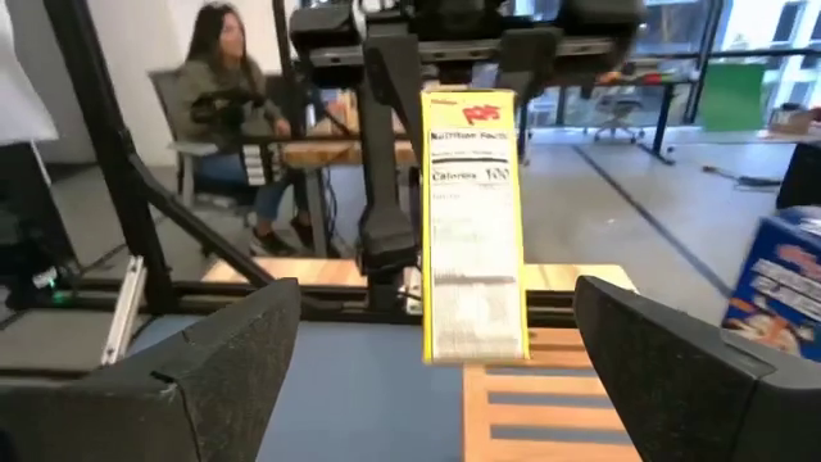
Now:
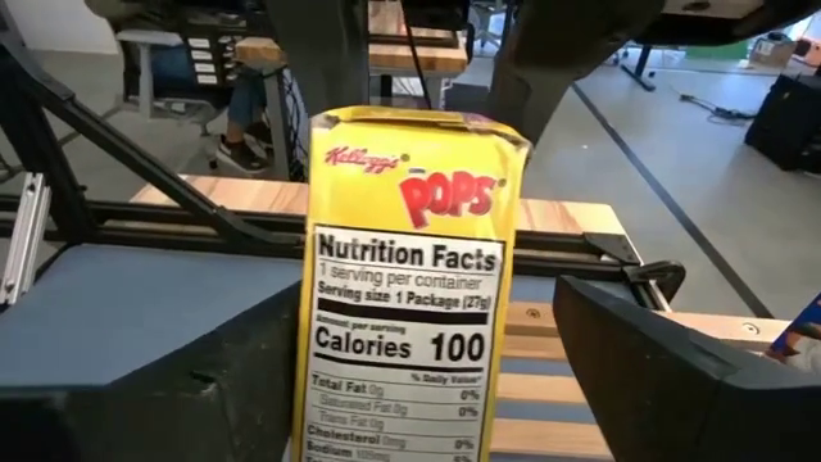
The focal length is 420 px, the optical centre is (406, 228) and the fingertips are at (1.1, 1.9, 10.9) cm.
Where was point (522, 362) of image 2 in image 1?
[548, 371]
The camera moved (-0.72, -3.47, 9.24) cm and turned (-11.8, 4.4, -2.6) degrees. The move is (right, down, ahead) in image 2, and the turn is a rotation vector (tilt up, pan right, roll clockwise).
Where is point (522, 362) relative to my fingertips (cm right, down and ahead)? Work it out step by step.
Match in image 1: (548, 371)
Lens distortion: small
Corrected for the turn = (548, 371) rotated by (11.8, -4.4, 2.6) degrees = (503, 283)
Parallax in y = 283 - 362 = -79 px
Pixels from centre = 283 - 228 = 55 px
Depth = (focal length * move down - pixels from centre * move ahead) / parallax = (420 * (-3.47) - 55 * 9.24) / (-79) = (-1457.4 - 508.2) / (-79) = -1965.6 / (-79) = 24.9 cm
Right of the camera = (x - centre x) * depth / focal length = (522 - 406) * 24.9 / 420 = 6.9 cm
Down from the camera = (y - centre y) * depth / focal length = (362 - 228) * 24.9 / 420 = 7.9 cm
Offset = (right, down, depth) - fingertips = (6.9, 7.9, 24.9) - (1.1, 1.9, 10.9) = (5.8, 6.0, 14.0) cm
Between the fingers? no
